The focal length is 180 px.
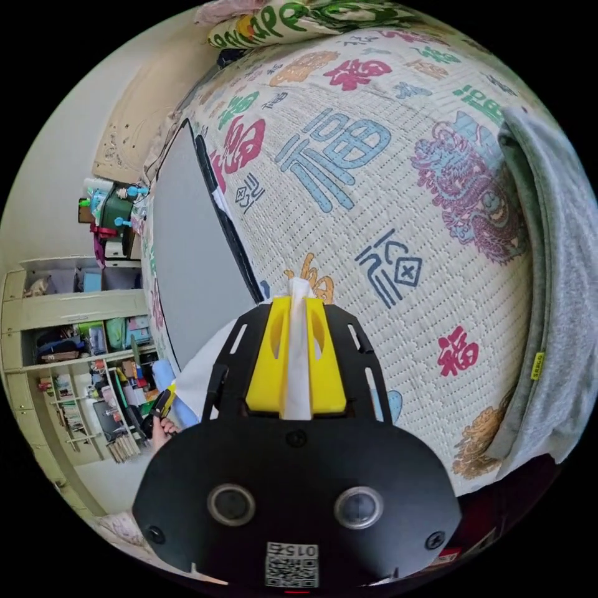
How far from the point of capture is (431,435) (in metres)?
0.12

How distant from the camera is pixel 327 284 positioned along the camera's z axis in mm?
173

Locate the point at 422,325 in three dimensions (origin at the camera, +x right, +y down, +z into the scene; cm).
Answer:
(10.6, 1.8, 12.9)

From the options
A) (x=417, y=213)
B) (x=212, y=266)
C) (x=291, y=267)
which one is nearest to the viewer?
(x=417, y=213)

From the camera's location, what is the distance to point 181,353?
0.41 meters

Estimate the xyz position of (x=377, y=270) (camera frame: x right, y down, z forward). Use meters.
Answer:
(0.069, -0.030, 0.145)

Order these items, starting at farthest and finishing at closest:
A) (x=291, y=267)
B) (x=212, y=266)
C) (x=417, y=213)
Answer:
1. (x=212, y=266)
2. (x=291, y=267)
3. (x=417, y=213)

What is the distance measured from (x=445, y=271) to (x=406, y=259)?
3.5cm

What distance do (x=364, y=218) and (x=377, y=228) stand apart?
17 mm

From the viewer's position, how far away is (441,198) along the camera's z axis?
0.338 ft

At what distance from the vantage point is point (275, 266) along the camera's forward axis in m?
0.20

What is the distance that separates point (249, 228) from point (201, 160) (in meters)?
0.30

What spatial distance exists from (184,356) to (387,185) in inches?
21.37

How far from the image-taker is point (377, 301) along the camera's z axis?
149mm

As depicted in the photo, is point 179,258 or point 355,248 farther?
point 179,258

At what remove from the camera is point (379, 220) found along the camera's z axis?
13.7 cm

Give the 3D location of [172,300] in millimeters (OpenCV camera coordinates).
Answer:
(-346, -12, 407)

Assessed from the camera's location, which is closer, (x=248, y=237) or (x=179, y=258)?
(x=248, y=237)

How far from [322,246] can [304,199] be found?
0.06 meters

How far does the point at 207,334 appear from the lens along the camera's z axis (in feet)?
1.01

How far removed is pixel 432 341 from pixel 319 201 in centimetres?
17.3

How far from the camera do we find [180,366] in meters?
0.44

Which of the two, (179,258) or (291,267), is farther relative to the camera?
(179,258)
